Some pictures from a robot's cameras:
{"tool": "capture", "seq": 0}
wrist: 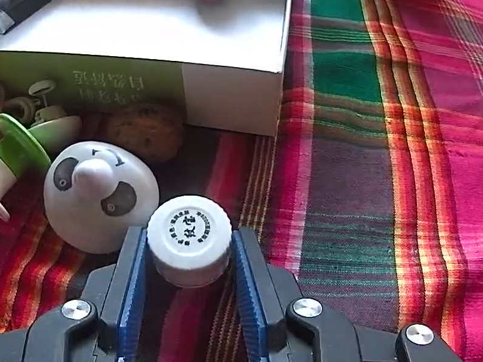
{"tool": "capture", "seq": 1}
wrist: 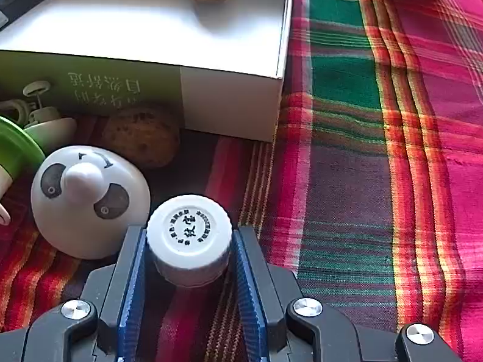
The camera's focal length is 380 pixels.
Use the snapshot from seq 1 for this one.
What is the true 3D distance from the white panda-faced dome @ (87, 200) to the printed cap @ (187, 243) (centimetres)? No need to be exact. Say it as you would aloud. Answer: four centimetres
